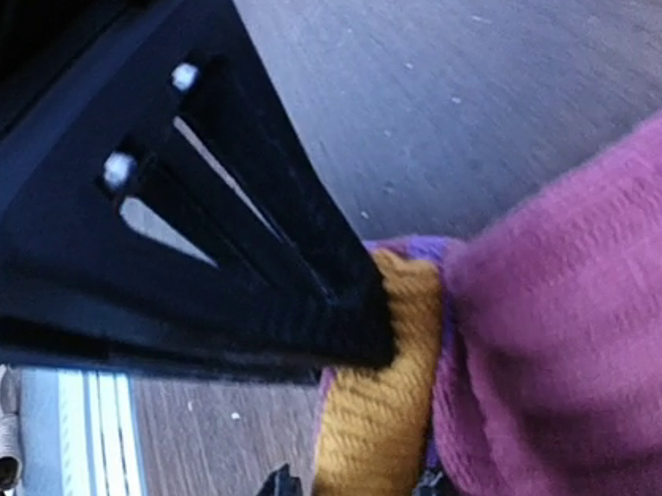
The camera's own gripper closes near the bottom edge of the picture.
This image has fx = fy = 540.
Give the horizontal offset in the image from the fingertips to the ribbed pink-purple sock. (Unit: centimeters)

right: 4.2

Using the camera on my hand, how far up or down is the ribbed pink-purple sock from where I point, in centimeters?

up: 3.5

